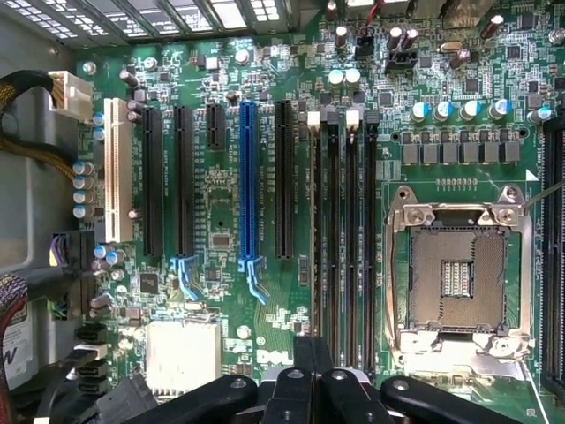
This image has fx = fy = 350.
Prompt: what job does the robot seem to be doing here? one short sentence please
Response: it seems to be working on assembling or servicing a computer.

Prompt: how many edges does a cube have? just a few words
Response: twelve edges

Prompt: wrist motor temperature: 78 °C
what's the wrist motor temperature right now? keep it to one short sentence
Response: the wrist motor is at 78 °C.

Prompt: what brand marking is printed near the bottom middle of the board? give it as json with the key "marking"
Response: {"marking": "DELL"}

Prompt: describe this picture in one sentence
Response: a top-down view of a green computer motherboard inside a metal case, with slots, cables and a metal-framed socket, and black gripper parts at the bottom edge.

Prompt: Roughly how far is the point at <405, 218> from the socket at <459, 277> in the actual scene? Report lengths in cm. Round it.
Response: 5cm

